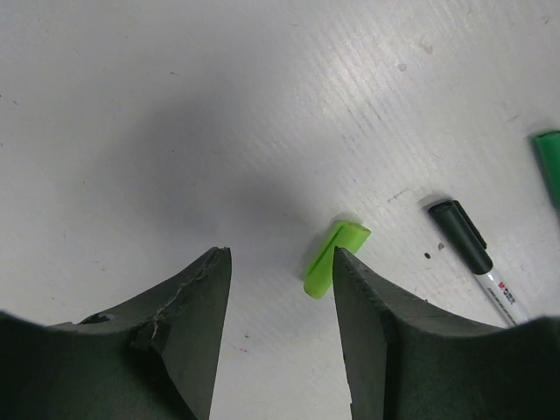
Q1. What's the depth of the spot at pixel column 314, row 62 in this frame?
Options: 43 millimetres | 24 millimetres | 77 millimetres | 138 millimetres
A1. 138 millimetres

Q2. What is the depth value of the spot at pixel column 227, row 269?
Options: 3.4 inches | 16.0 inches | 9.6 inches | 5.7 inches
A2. 5.7 inches

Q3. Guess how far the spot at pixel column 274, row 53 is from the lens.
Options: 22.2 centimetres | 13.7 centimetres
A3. 13.7 centimetres

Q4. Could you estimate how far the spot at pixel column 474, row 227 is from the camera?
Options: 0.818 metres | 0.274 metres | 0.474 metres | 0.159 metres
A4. 0.159 metres

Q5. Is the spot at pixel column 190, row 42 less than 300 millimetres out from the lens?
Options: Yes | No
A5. Yes

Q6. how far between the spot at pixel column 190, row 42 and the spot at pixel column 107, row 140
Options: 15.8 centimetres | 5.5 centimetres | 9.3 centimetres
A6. 5.5 centimetres

